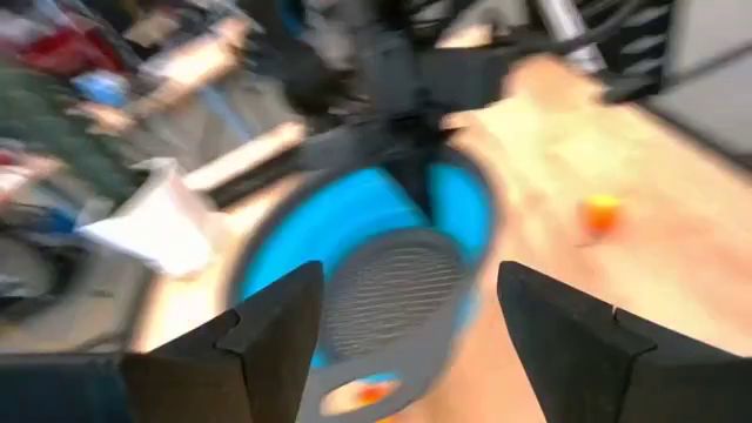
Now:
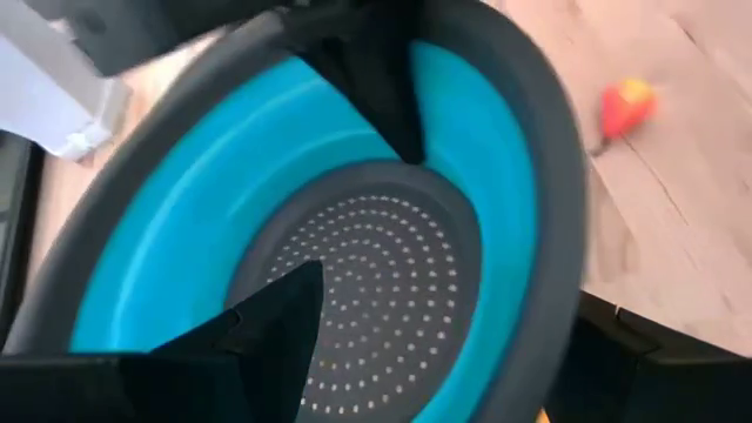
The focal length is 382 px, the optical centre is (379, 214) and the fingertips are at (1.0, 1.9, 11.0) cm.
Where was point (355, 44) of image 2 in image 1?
[407, 162]
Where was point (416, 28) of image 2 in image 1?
[433, 157]
